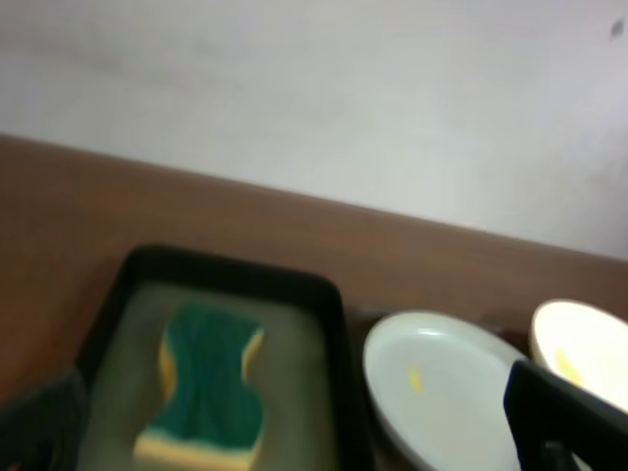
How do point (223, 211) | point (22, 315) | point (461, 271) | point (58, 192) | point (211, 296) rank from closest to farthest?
1. point (22, 315)
2. point (211, 296)
3. point (58, 192)
4. point (223, 211)
5. point (461, 271)

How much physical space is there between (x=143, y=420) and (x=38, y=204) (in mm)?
295

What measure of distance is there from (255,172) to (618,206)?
62.6 centimetres

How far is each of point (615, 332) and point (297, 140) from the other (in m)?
0.460

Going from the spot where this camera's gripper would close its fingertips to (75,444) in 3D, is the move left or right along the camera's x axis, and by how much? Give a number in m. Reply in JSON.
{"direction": "left", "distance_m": 0.046}

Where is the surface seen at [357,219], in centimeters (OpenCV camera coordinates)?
(6.4, -2.4, 63.8)

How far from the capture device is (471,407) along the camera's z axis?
1.206ft

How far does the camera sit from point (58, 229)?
0.414m

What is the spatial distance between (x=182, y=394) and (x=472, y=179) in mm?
571

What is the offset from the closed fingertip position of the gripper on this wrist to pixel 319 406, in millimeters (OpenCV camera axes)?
(8, 95, 226)

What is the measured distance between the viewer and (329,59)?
562 millimetres

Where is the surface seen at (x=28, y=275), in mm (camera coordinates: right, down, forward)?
(-244, 34, 351)

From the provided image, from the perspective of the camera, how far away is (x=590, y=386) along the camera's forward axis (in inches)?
16.84

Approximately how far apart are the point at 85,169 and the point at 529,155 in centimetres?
64.7

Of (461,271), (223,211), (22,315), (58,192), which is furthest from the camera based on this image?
(461,271)

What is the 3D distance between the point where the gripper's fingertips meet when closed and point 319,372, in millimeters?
268

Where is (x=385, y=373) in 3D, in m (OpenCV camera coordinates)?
(0.061, 0.120, 0.370)

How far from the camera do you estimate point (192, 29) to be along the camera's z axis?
0.521 m

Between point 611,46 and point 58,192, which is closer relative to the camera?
point 58,192

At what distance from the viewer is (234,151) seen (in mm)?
611

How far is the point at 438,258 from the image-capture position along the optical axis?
60.1cm

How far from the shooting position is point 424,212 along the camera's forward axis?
2.317 ft

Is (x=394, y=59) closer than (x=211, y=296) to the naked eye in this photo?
No

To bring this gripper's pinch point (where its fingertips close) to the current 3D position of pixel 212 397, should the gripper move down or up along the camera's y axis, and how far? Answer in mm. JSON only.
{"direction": "down", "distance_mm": 69}

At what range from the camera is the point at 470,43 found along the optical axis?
57.6 centimetres

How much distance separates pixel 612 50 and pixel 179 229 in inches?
25.14

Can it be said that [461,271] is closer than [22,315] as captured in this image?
No
